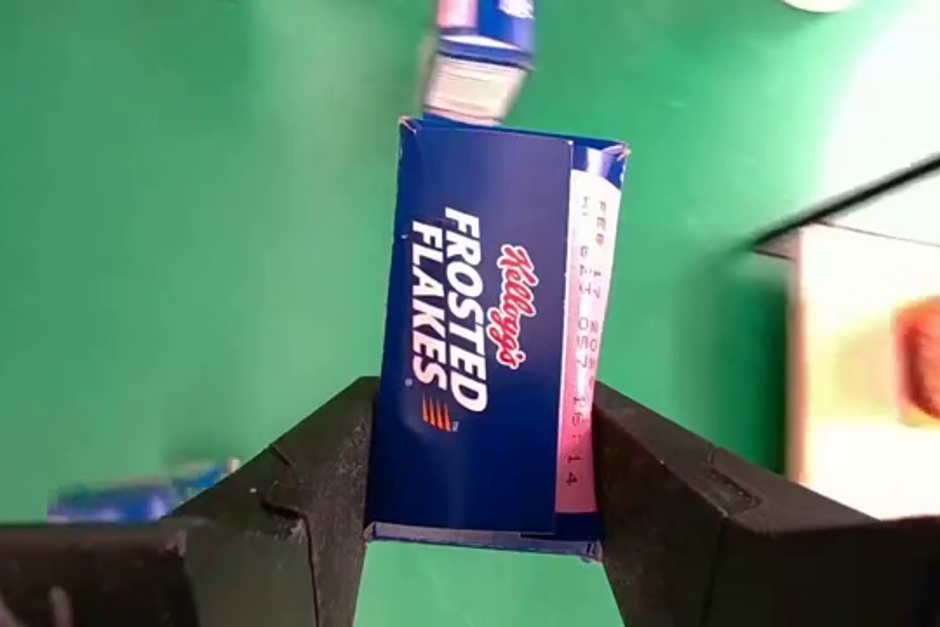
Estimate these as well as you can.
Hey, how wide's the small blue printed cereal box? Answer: 0.034m.
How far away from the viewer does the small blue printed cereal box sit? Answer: 0.088m.
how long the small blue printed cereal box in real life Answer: 0.065m.
